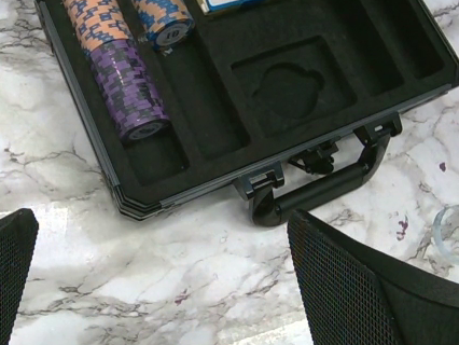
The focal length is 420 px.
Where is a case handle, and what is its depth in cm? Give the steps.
Pixel: (270, 211)
Edges: (254, 221), (389, 140)
Apparent size = sqrt((389 - 254)^2 + (221 - 140)^2) = 157 px
True size: about 13.7 cm
Distance = focal length * true size / apparent size = 420 * 13.7 / 157 = 36.6 cm
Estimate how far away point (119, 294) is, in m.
0.333
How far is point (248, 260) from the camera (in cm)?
35.9
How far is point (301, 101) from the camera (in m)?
0.359
